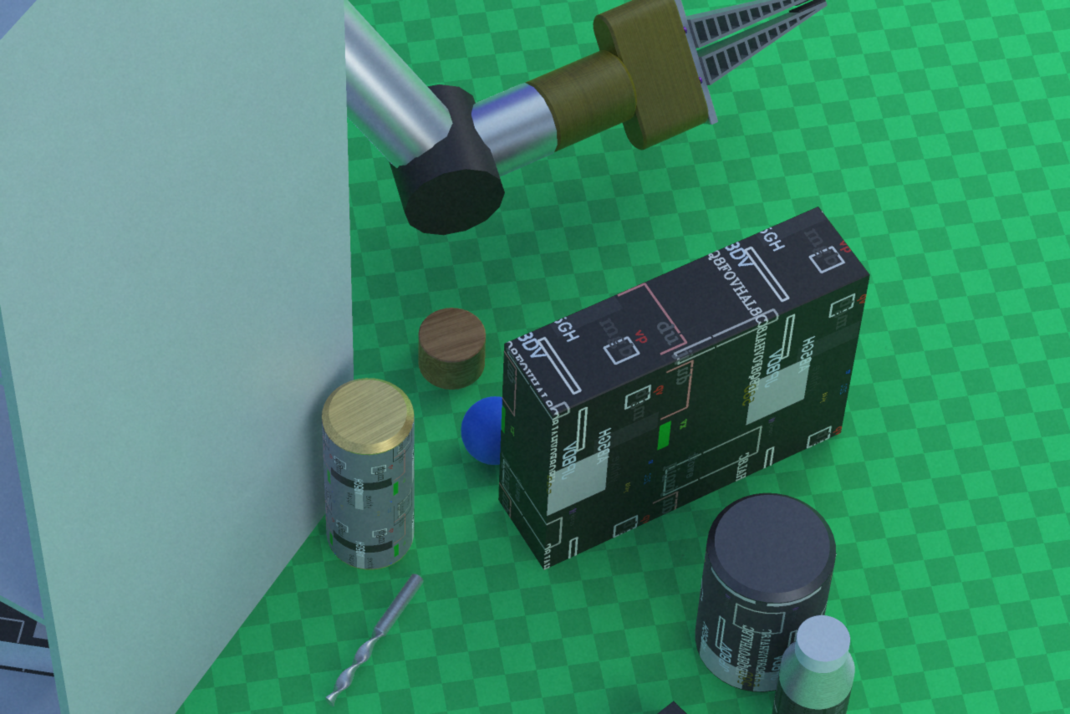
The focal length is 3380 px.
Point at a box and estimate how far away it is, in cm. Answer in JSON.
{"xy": [679, 385], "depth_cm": 195.6}
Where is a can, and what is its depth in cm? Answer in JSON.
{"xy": [761, 586], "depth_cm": 191.4}
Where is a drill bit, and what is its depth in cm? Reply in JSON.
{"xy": [377, 634], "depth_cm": 200.8}
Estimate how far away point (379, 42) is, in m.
2.034
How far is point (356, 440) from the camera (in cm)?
193.4
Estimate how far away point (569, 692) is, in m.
1.996
